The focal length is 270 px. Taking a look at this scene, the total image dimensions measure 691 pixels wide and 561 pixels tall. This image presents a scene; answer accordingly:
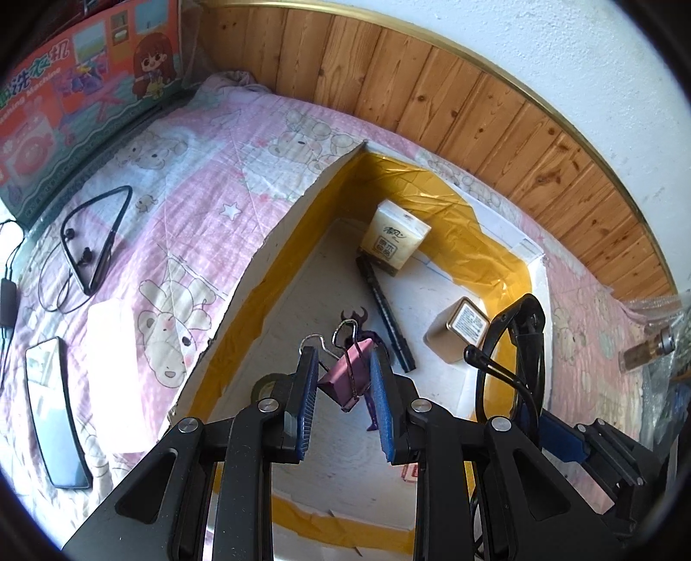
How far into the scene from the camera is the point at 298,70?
1.299 ft

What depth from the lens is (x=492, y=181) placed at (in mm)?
455

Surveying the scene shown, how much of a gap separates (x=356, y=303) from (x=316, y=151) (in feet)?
0.844

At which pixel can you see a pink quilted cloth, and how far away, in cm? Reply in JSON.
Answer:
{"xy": [215, 172], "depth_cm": 31.6}

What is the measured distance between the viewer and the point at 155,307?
22.3cm

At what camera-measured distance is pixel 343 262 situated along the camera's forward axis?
0.296 m

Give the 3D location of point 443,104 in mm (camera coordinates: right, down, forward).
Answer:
(181, -325, 371)

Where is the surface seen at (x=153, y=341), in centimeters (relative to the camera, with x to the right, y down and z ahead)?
(-18.4, 5.5, 20.8)

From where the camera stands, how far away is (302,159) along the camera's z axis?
366 mm

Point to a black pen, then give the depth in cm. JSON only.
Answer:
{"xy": [386, 315], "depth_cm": 26.8}

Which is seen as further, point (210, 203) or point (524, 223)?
point (524, 223)

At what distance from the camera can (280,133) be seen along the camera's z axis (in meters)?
0.380

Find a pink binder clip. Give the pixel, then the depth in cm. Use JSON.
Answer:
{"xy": [345, 373], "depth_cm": 12.2}

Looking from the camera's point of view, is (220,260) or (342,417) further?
(220,260)

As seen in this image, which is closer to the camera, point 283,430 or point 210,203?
point 283,430

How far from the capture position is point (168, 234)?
0.260 meters

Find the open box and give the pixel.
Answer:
(277, 259)

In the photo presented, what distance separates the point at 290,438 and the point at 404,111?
1.713ft

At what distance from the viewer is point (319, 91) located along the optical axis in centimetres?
42.7

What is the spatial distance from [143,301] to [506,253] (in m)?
0.389

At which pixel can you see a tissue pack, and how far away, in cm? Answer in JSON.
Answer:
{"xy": [395, 239], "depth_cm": 25.9}

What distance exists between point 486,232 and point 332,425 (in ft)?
0.795
